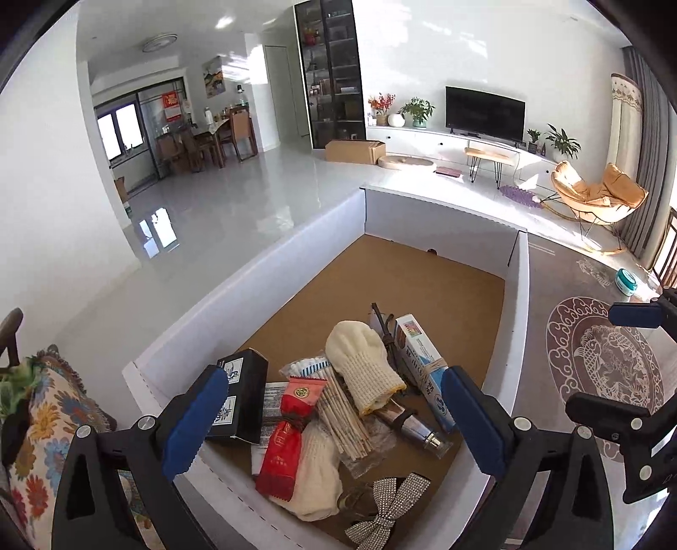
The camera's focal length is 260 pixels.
For the white box near x=432, y=212 and the long blue-and-white carton near x=423, y=364, whose distance to the camera is larger?
1. the white box
2. the long blue-and-white carton
=> 1.
Give the depth of the slick red packet near x=286, y=440 relative to the camera.
1. 37.7 centimeters
2. 21.5 centimeters
=> 2.
Can you tell how far the soft knitted glove near x=364, y=364 is from the camera?
1. 28.1 centimeters
2. 7.0 centimeters
3. 14.0 centimeters
=> 1.
Distance, the soft knitted glove near x=364, y=364 to the slick red packet near x=286, y=440?
1. 6.5 centimeters
2. 11.9 centimeters
=> 2.
In terms of distance from the camera, does the rhinestone bow near x=392, y=510 exceed the spot at pixel x=211, y=298?
1. Yes
2. No
=> 2.
